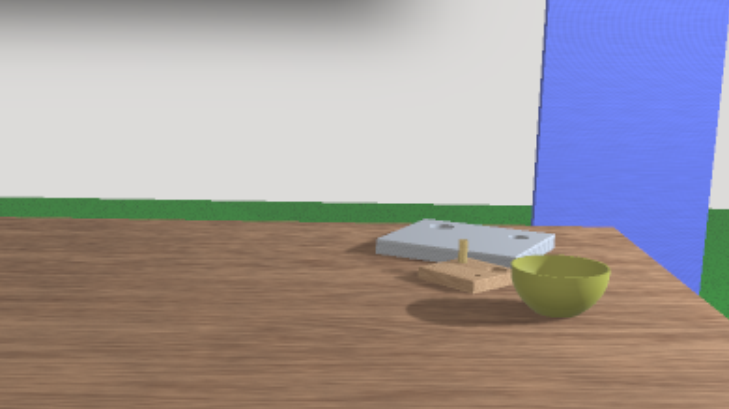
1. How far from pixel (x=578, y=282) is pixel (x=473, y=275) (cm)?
15.3
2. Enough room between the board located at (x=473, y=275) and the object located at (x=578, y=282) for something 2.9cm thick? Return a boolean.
true
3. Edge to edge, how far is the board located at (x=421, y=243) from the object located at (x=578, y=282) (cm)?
10.6
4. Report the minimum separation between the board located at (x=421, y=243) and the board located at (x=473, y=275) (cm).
1.1
